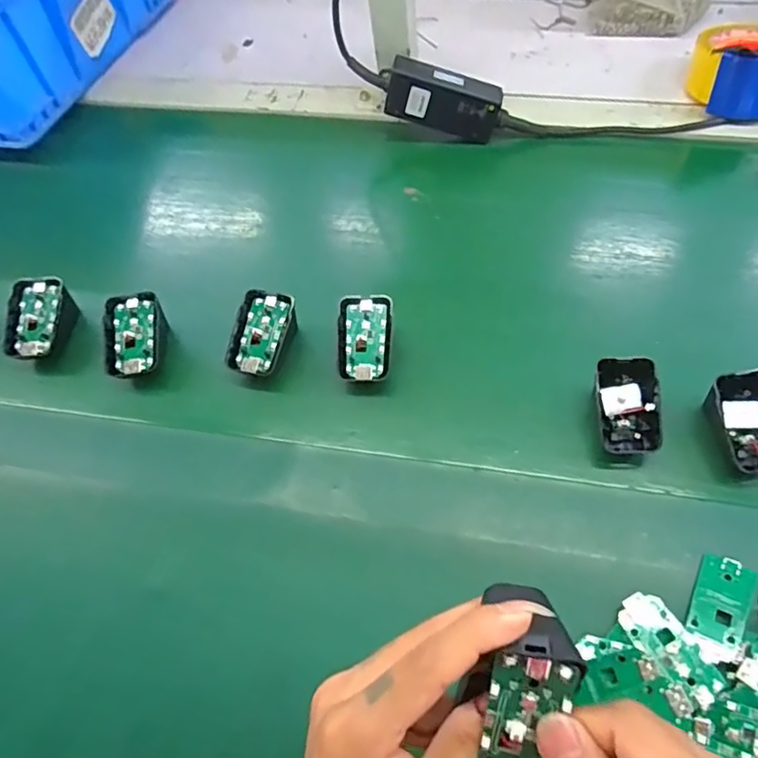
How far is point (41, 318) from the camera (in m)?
0.464
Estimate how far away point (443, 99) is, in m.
0.569
